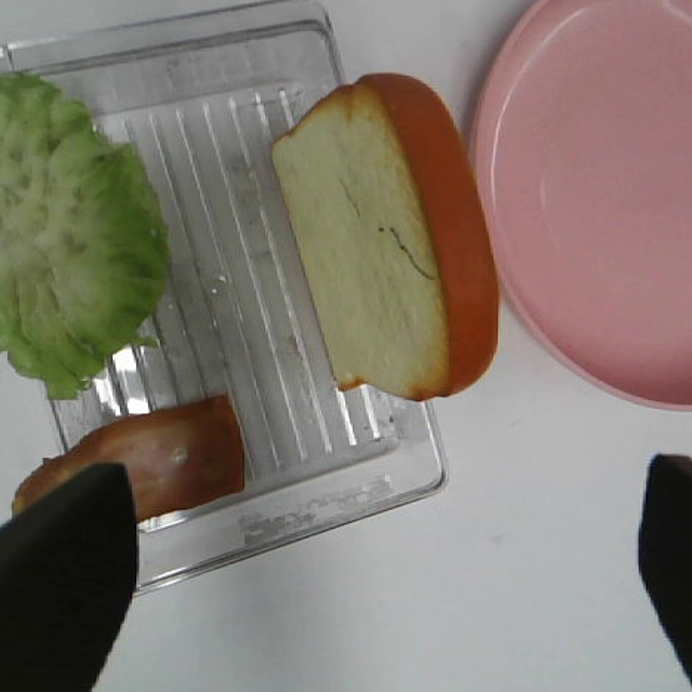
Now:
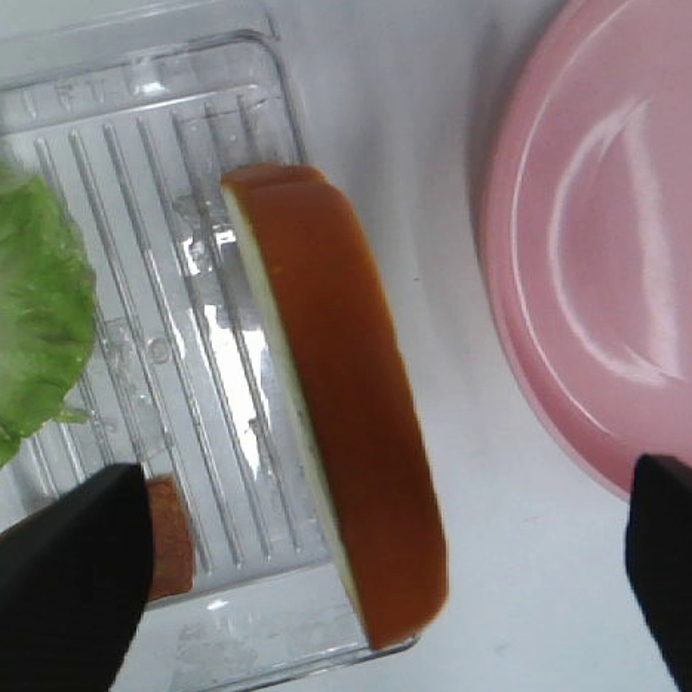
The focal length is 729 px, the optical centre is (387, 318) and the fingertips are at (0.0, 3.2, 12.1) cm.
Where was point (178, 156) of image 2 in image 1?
[234, 135]
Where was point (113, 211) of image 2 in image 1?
[183, 177]
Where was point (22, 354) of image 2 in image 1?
[112, 285]
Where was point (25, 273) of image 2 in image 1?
[115, 220]
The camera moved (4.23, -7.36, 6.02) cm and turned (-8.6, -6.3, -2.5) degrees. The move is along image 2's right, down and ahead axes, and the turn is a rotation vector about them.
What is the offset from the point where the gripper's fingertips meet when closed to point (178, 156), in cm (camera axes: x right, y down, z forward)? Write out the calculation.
Match in image 1: (234, 135)
Lens distortion: small
Corrected for the turn = (234, 135) rotated by (8.6, 6.3, 2.5) degrees = (321, 12)
Shift in y = 12 - 156 = -144 px
Pixels from centre = 12 - 318 = -306 px
Depth = (focal length × move down - pixels from centre × move ahead) / shift = (729 × (-7.36) - (-306) × 6.02) / (-144) = (-5365.44 - (-1842.12)) / (-144) = -3523.32 / (-144) = 24.5 cm
Right of the camera = (x - centre x) × depth / focal length = (178 - 387) × 24.5 / 729 = -7.0 cm
Down from the camera = (y - centre y) × depth / focal length = (156 - 318) × 24.5 / 729 = -5.4 cm
From the fingertips = (right, down, depth) - fingertips = (-7.0, -5.4, 24.5) - (0.0, 3.2, 12.1) = (-7.0, -8.6, 12.4) cm
Is that point where the fingertips would close? no
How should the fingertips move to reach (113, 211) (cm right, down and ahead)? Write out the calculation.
Match in image 1: (183, 177)
Lens distortion: small
Corrected for the turn = (183, 177) rotated by (8.6, 6.3, 2.5) degrees = (269, 57)
Shift in x = 269 - 113 = 156 px
Pixels from centre = 269 - 387 = -118 px
Depth = (focal length × move right - pixels from centre × move ahead) / shift = (729 × 4.23 - (-118) × 6.02) / 156 = (3083.67 - (-710.36)) / 156 = 3794.03 / 156 = 24.3 cm
Right of the camera = (x - centre x) × depth / focal length = (113 - 387) × 24.3 / 729 = -9.1 cm
Down from the camera = (y - centre y) × depth / focal length = (211 - 318) × 24.3 / 729 = -3.6 cm
From the fingertips = (right, down, depth) - fingertips = (-9.1, -3.6, 24.3) - (0.0, 3.2, 12.1) = (-9.1, -6.8, 12.2) cm
Is that point where the fingertips would close? no
